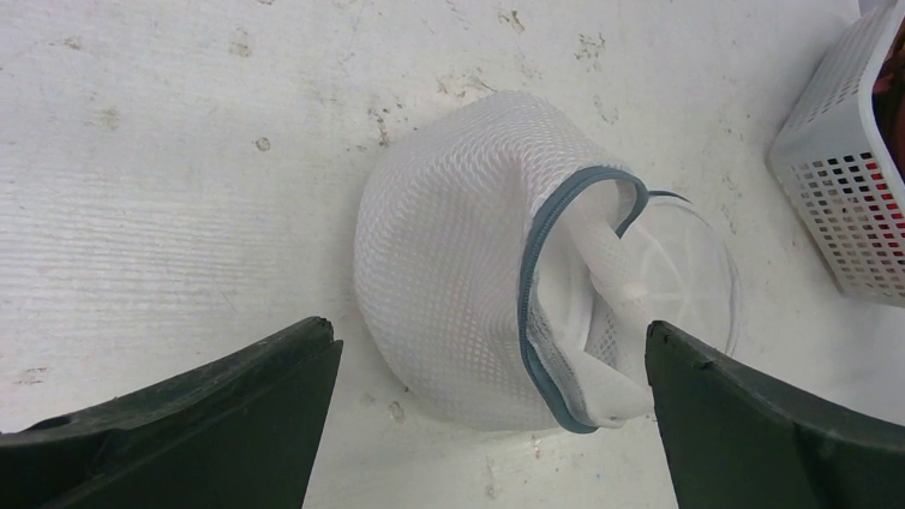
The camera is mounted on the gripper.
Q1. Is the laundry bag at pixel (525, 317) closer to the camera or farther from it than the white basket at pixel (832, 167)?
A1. Closer.

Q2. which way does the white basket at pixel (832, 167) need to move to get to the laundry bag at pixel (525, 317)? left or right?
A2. Left.

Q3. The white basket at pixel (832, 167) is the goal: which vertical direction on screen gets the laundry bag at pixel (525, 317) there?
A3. Up.

